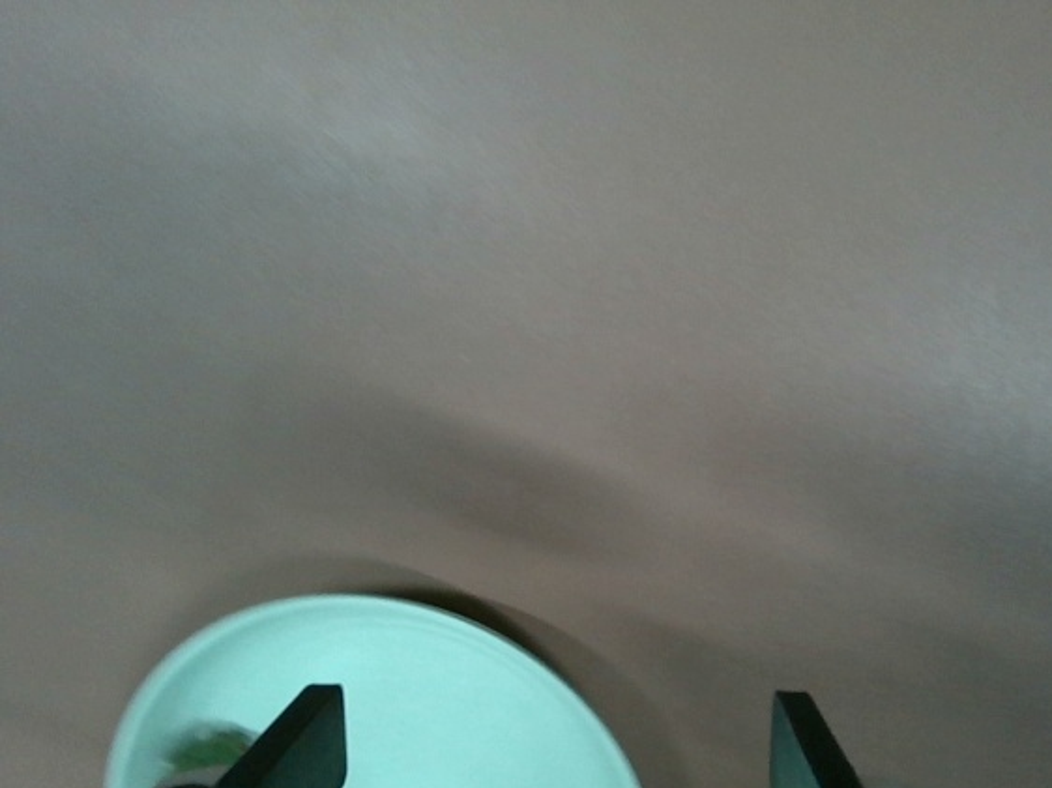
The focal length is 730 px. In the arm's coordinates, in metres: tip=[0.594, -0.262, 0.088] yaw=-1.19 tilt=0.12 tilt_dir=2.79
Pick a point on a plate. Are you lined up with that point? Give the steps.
Plate: at (433, 751)
Spot straight below the gripper: (596, 587)
Offset right in the picture ≈ -0.062 m
Offset up in the picture ≈ -0.064 m
Picture right, in the arm's axes = (cos(yaw), sin(yaw)) = (cos(-1.19), sin(-1.19)) = (0.372, -0.928)
Picture up, in the arm's axes = (-sin(yaw), cos(yaw)) = (0.928, 0.372)
Move = offset right × picture right + offset up × picture up = -0.062 × (0.372, -0.928) + (-0.064) × (0.928, 0.372) = (-0.082, 0.034) m
New position = tip + move = (0.594, -0.262) + (-0.082, 0.034) = (0.512, -0.228) m
Length of the move = √((-0.082)² + 0.034²) = 0.089 m
Lined up (within 0.02 m)? 0.089 ≥ 0.02, so no
